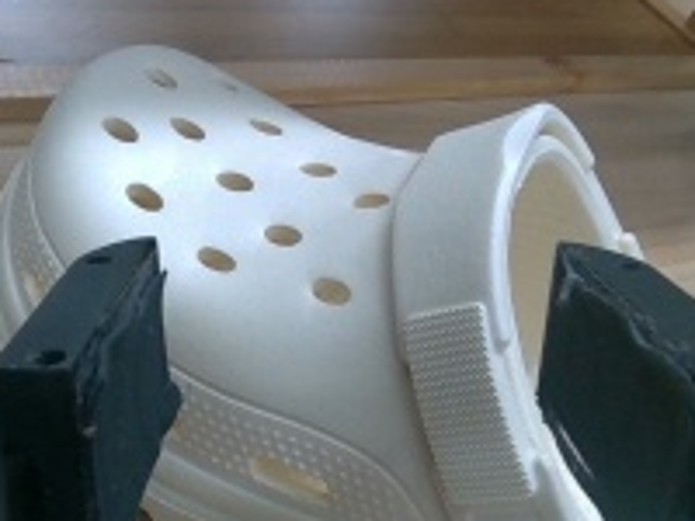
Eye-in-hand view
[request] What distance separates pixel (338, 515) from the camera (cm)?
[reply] 15.9
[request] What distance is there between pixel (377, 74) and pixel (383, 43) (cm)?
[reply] 3.7
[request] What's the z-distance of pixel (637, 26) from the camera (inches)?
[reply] 19.7
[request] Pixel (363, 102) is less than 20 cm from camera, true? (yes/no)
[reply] No.
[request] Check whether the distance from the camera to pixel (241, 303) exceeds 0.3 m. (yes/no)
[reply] No.
